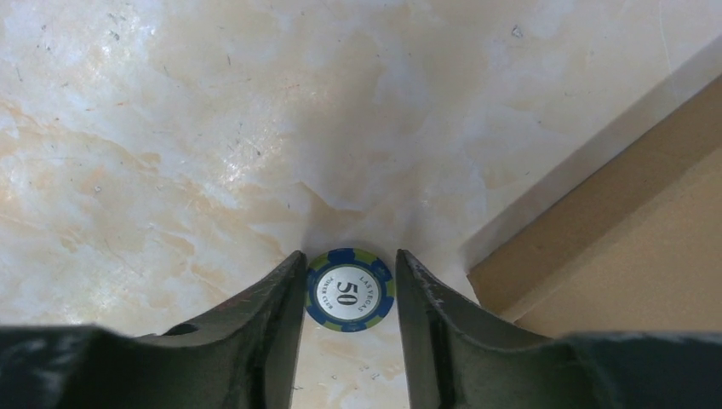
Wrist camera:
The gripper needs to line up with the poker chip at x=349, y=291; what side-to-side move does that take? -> Left by 0.001 metres
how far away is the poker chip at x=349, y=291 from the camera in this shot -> 0.151 metres
